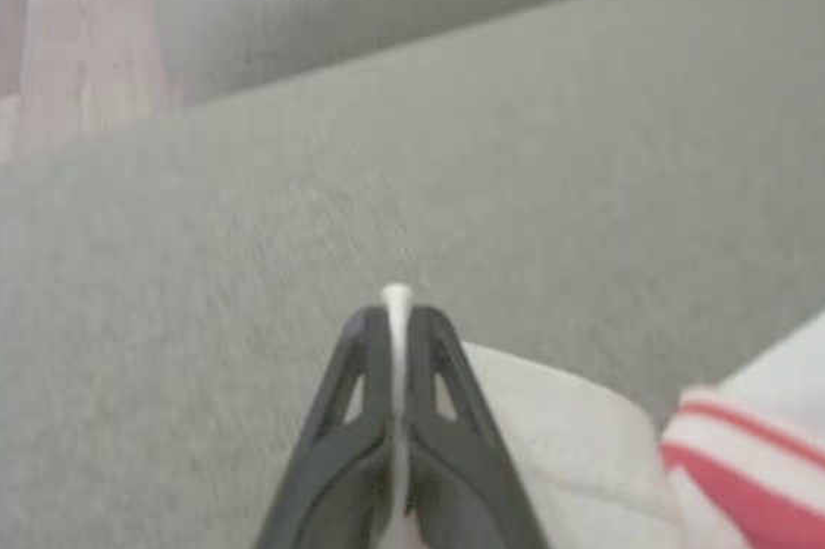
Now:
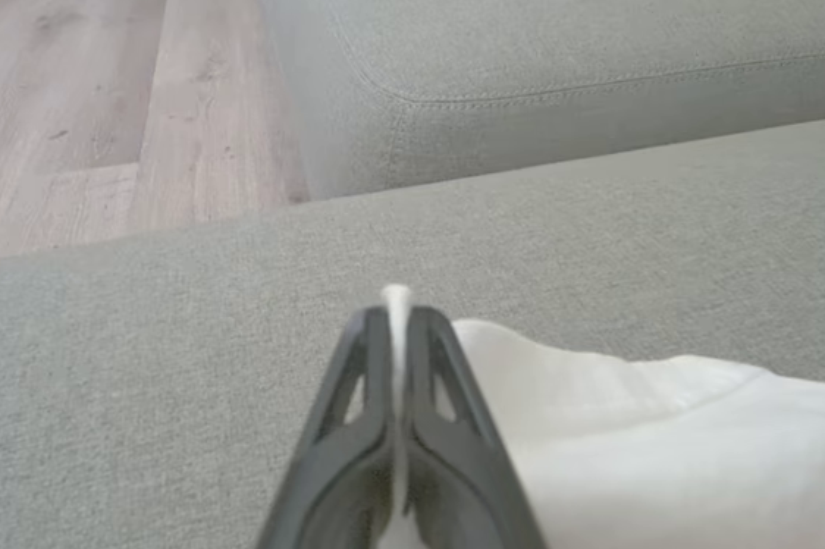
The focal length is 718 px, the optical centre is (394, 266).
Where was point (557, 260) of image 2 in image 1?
[384, 168]
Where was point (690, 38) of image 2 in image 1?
out of view
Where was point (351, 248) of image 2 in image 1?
[142, 182]
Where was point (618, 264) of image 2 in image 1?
[456, 165]
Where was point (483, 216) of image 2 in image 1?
[307, 121]
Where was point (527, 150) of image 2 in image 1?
[401, 31]
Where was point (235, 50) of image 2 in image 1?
out of view
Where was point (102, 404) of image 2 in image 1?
out of view
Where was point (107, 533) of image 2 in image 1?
out of view
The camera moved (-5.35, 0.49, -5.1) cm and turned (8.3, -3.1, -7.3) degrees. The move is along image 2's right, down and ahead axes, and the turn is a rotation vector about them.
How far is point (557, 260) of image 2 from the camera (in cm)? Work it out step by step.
Match in image 1: (384, 168)
Lens distortion: small
Without the rotation = (384, 168) rotated by (-8.3, 3.1, 7.3) degrees = (429, 274)
Disparity in x = 429 - 557 = -128 px
Pixels from centre = 429 - 394 = 35 px
Depth = (focal length × move right - pixels from centre × move ahead) / disparity = (718 × (-5.35) - 35 × (-5.1)) / (-128) = (-3841.3 - (-178.5)) / (-128) = -3662.8 / (-128) = 28.6 cm
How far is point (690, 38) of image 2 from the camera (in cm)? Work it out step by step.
Match in image 1: out of view, so can't triangulate
Depth by eye ≈ 56.0 cm
